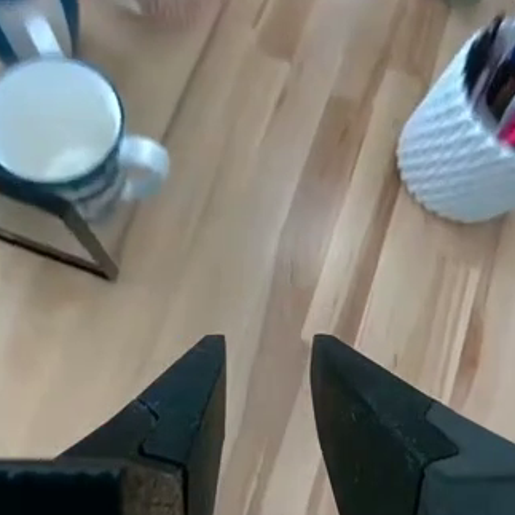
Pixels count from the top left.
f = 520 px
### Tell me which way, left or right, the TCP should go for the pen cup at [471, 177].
Compared with the jaws, the pen cup at [471, 177] is off to the right.

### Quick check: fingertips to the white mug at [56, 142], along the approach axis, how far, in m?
The approach-axis offset between the TCP and the white mug at [56, 142] is 0.208 meters.

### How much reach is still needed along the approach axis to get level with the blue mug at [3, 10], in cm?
The blue mug at [3, 10] lies ahead of the gripper tips, along the gripper axis, by 26.5 centimeters.

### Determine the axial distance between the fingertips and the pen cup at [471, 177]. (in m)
In the gripper's forward direction, the gap from the tips to the pen cup at [471, 177] measures 0.291 meters.

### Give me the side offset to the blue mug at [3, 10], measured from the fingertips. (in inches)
Taken left-right from the claw, the blue mug at [3, 10] is located 6.0 inches left.

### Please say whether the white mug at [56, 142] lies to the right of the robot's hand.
No.

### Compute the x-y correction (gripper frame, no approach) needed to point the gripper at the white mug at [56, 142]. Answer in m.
Aligning the claw with the white mug at [56, 142] in the gripper frame takes 0.110 meters left and 0.023 meters up.

